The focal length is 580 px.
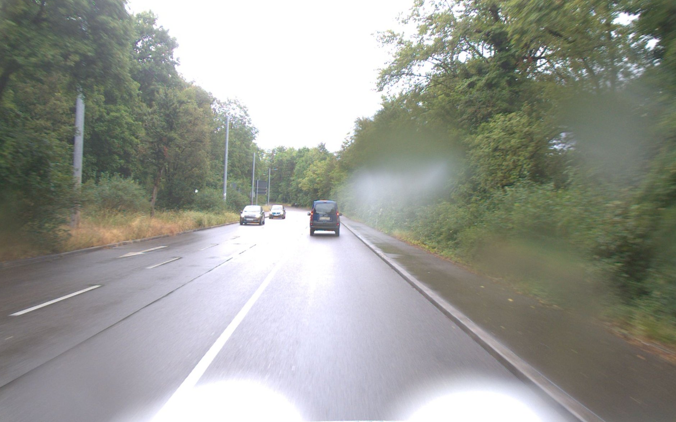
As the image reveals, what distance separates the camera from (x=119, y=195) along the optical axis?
23.7 meters

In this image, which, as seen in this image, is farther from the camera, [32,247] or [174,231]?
[174,231]

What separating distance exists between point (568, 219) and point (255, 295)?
18.6 feet

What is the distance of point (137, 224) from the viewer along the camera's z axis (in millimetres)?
23539

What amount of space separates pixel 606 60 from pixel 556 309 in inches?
286

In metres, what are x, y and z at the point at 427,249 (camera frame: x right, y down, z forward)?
(3.21, 1.31, 20.68)

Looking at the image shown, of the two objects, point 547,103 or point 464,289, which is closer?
point 464,289

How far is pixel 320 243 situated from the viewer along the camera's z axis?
80.4ft

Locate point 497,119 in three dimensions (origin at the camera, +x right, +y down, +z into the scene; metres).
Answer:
(4.92, -2.69, 17.85)

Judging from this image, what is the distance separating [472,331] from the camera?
24.1ft

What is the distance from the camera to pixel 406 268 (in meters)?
13.9

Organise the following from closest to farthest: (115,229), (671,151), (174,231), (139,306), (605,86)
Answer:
1. (671,151)
2. (139,306)
3. (605,86)
4. (115,229)
5. (174,231)

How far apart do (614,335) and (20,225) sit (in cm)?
1504

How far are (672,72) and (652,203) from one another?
1.73 m

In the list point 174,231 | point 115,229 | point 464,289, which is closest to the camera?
point 464,289

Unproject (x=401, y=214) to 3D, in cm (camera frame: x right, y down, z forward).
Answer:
(352, 22, 3212)

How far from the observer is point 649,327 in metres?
6.62

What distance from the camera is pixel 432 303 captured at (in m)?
9.54

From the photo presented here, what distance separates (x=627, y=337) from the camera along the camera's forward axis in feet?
22.4

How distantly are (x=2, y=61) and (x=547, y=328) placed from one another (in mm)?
12059

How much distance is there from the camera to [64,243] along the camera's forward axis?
55.2ft

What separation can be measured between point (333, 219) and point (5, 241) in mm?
17824
